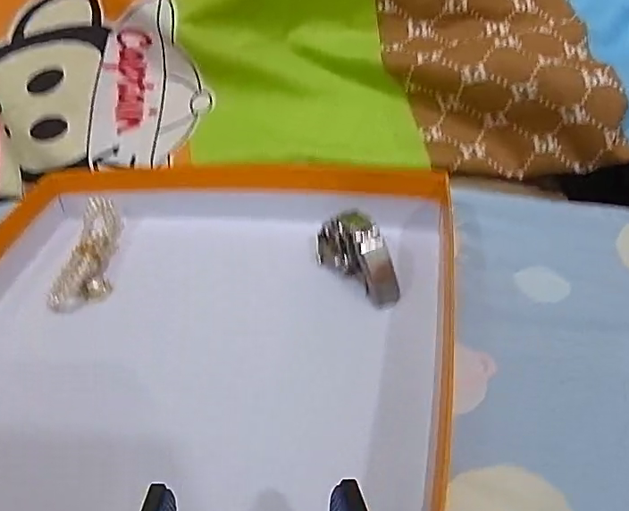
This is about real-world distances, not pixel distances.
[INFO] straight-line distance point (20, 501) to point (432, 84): 323mm.
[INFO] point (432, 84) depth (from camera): 344mm.
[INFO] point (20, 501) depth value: 151mm.
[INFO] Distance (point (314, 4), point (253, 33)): 47mm.
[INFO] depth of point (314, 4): 357mm.
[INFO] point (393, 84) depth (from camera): 360mm.
